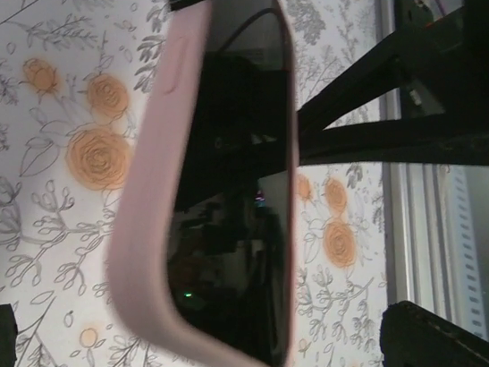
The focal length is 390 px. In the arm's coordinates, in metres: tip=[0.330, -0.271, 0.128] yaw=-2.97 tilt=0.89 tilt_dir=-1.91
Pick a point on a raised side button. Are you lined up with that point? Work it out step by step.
Raised side button: at (171, 62)
Going straight down, the gripper lands at: (196, 326)
Gap right in the image ≈ -0.017 m
Gap up in the image ≈ 0.059 m
Image right, in the arm's axes = (cos(yaw), sin(yaw)) = (cos(-2.97), sin(-2.97)) = (-0.985, -0.171)
Image up, in the arm's axes = (-sin(yaw), cos(yaw)) = (0.171, -0.985)
Move = gap right · image right + gap up · image up = -0.017 · (-0.985, -0.171) + 0.059 · (0.171, -0.985) = (0.027, -0.055) m
Goal = tip + move = (0.330, -0.271) + (0.027, -0.055) = (0.357, -0.326) m
Distance to move = √(0.027² + (-0.055)²) = 0.061 m
Lined up (within 0.02 m)? 0.061 ≥ 0.02, so no
